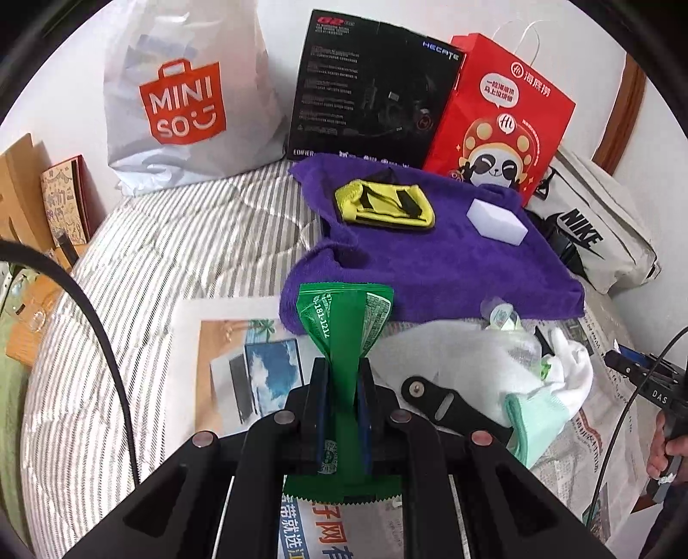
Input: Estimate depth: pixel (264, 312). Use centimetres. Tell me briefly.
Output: Relative to the camera, pixel (264, 312) sits at a depth of 18.5 cm.
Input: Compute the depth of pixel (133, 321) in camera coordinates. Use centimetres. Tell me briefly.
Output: Measured from the camera, pixel (133, 321) is 15.6 cm away.
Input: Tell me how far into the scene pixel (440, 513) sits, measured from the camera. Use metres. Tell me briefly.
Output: The depth of pixel (440, 513) is 0.041 m.
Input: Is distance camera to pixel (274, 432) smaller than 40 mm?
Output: No.
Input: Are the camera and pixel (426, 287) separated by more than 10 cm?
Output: Yes.
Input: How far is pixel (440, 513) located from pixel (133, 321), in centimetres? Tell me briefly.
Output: A string stretched from pixel (440, 513) to pixel (133, 321) would measure 21.6 cm.
